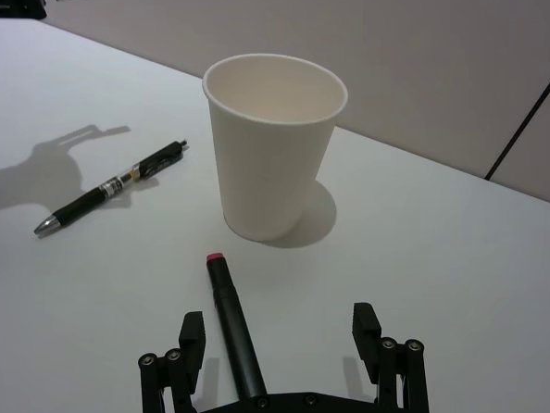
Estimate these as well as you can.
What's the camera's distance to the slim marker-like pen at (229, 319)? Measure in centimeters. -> 22.1 cm
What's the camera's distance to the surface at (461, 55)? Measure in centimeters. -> 30.8 cm
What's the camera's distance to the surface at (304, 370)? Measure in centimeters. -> 22.0 cm
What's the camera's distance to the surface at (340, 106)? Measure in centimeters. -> 21.2 cm
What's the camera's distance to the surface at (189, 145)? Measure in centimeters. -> 35.5 cm
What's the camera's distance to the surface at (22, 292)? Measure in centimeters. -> 23.0 cm
